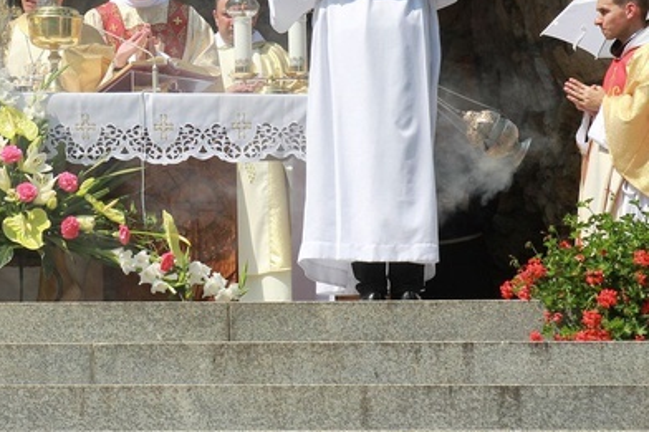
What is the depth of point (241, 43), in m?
17.203
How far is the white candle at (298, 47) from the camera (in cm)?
1743.7
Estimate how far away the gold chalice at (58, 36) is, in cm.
1717.2
